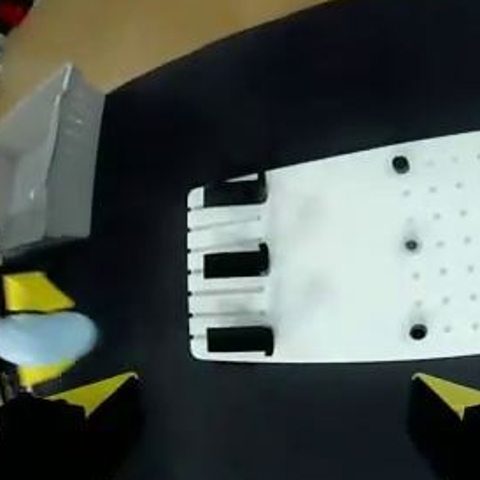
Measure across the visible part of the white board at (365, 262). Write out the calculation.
Physical span ~ 16.0 cm
Edge pixels: (354, 152), (376, 361)
Apparent span = sqrt((376 - 354)**2 + (361 - 152)**2) = 210 px
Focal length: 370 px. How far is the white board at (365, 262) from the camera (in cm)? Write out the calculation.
Distance from the camera = focal length * physical span / apparent span = 370 * 16.0 / 210 = 28.2 cm
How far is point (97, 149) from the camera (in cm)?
44.0
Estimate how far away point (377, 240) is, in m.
0.27
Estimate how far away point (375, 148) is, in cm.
28.0
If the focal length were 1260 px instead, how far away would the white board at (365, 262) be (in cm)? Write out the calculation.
Distance from the camera = focal length * physical span / apparent span = 1260 * 16.0 / 210 = 96.0 cm
